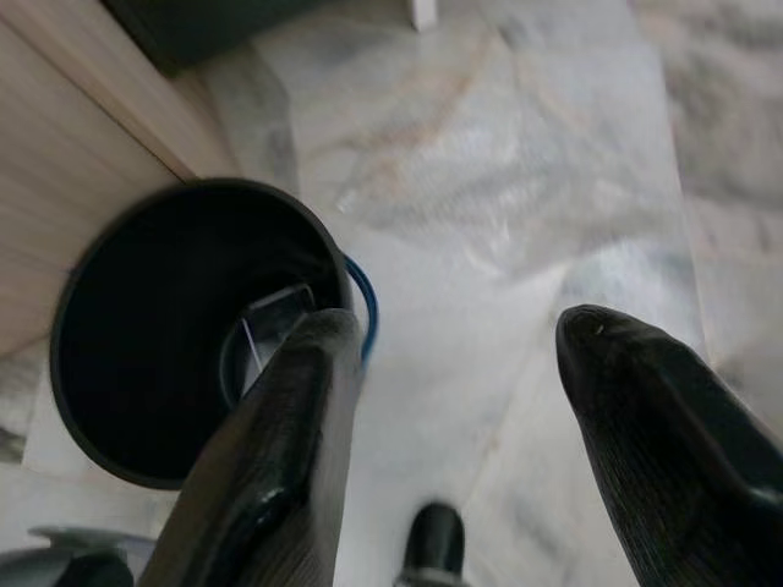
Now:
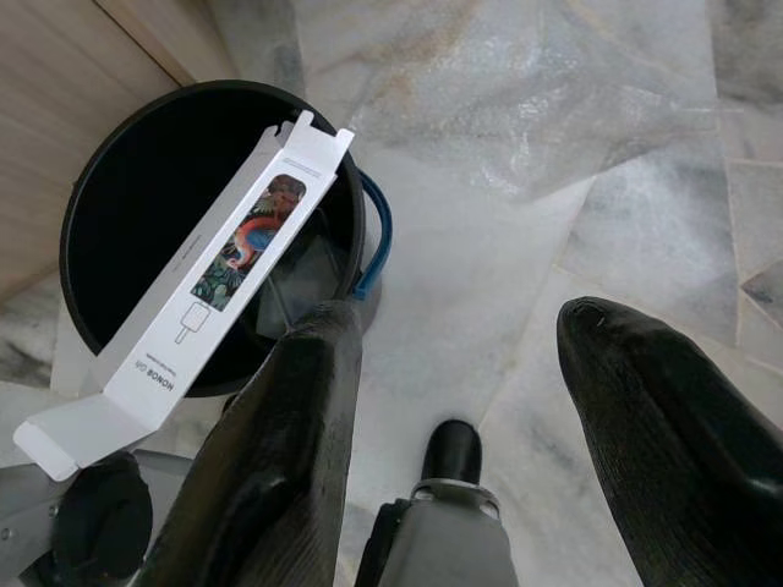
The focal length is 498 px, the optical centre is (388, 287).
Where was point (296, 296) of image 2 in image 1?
hidden
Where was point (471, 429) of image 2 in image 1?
[454, 515]
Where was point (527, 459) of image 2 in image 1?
[511, 544]
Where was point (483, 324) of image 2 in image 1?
[466, 404]
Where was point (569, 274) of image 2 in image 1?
[549, 356]
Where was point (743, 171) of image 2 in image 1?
[708, 261]
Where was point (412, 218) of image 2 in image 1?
[398, 298]
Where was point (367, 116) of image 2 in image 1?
[356, 199]
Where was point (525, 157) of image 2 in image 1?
[505, 242]
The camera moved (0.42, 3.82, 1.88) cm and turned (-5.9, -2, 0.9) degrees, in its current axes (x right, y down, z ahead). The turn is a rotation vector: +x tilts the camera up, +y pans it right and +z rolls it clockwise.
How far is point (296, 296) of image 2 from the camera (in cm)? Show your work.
In image 1: hidden, so can't triangulate
Estimated depth: about 70.0 cm
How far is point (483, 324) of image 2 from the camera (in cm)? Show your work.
In image 1: (466, 404)
Lens distortion: small
Without the rotation = (466, 404) rotated by (5.9, 2, -0.9) degrees = (484, 350)
Parallax in y = 350 - 324 = 26 px
Pixels from centre = 350 - 287 = 63 px
Depth = (focal length * move down - pixels from centre * move ahead) / parallax = (498 * 3.82 - 63 * 1.88) / 26 = (1902.36 - 118.44) / 26 = 1783.92 / 26 = 68.6 cm
